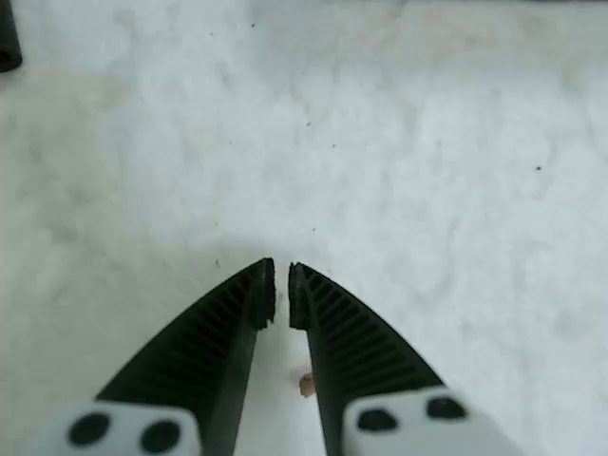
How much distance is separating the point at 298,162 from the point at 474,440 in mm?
108

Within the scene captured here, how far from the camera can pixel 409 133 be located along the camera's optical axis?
0.161 m

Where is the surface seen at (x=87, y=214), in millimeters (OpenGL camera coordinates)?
(-77, 3, -156)

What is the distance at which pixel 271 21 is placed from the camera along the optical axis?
0.163 meters

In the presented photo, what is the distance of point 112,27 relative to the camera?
16.2cm

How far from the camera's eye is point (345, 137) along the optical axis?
0.525 feet

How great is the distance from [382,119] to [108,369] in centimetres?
13.2

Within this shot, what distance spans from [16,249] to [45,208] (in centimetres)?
1.7

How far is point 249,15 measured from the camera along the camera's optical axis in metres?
0.163

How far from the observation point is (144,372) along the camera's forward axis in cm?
9.0

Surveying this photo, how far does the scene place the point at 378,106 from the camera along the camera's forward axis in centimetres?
16.1

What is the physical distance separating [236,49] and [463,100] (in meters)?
0.088

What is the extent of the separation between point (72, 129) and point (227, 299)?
0.095 meters

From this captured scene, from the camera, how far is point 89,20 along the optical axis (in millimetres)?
162

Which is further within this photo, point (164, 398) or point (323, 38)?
point (323, 38)

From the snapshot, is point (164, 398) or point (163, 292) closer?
point (164, 398)

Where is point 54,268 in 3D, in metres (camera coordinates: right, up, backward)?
(-0.088, -0.017, -0.154)

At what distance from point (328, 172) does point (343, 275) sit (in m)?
0.038

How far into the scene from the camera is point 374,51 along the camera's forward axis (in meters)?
0.163

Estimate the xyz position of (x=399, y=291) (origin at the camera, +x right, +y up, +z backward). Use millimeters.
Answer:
(36, -25, -156)

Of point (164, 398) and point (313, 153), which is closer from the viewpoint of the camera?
point (164, 398)
